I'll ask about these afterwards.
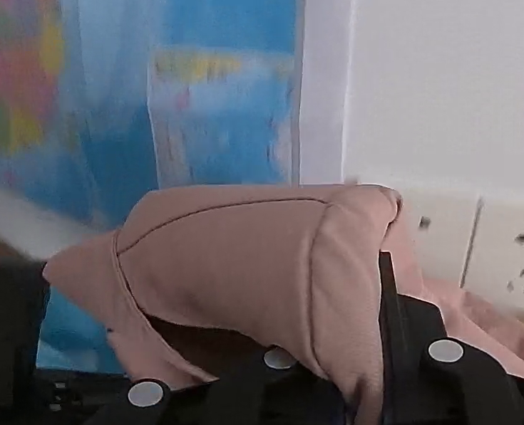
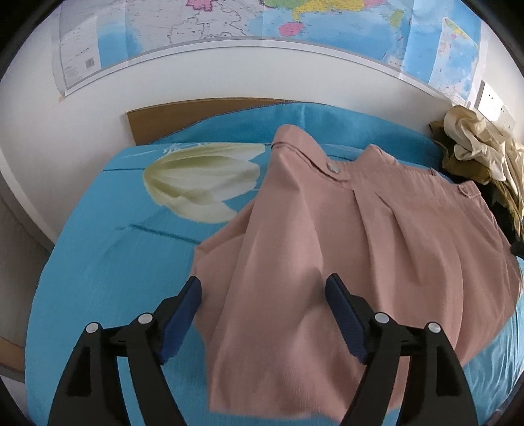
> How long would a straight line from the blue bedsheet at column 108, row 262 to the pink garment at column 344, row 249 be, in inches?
8.2 in
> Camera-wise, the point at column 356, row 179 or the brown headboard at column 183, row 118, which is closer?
the point at column 356, row 179
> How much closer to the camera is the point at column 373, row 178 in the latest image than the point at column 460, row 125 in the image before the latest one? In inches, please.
1.6 in
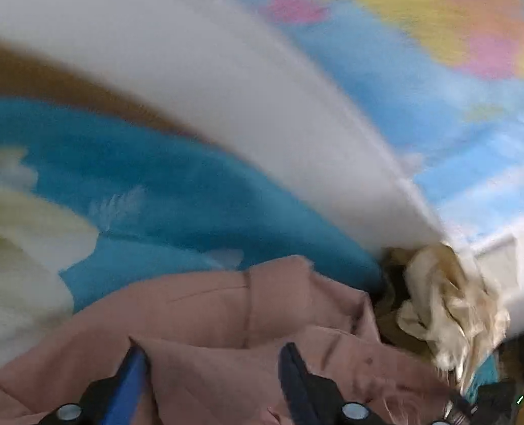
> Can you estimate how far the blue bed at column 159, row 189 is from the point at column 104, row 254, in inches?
3.5 in
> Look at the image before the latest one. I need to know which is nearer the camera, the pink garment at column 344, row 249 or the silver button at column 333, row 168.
the pink garment
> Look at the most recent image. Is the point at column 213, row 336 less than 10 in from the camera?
yes
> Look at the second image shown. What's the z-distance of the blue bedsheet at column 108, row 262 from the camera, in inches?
5.8 in
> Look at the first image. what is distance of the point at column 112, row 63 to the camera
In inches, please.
13.4 in
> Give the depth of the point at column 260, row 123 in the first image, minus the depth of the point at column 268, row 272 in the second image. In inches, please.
6.8 in
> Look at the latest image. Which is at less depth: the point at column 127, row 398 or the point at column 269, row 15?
the point at column 127, row 398
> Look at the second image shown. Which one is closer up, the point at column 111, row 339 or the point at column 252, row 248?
the point at column 111, row 339
